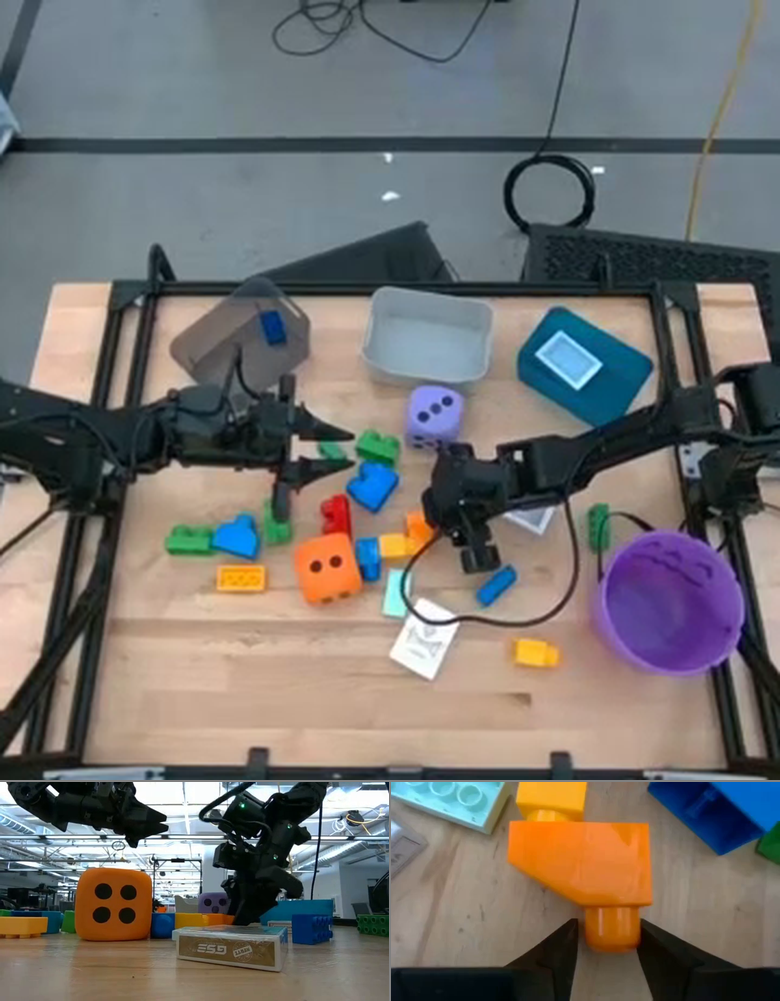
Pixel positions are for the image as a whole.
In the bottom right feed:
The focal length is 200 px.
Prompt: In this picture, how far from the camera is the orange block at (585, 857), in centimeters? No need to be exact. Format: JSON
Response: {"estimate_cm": 8}

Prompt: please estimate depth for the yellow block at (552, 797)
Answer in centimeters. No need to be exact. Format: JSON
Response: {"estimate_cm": 9}

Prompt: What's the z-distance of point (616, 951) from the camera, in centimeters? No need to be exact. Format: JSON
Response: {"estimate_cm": 9}

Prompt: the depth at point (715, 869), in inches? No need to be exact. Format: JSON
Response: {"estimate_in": 5}

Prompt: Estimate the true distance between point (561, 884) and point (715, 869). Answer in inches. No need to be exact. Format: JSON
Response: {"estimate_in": 4}

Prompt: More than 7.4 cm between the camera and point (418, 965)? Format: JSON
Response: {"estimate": true}

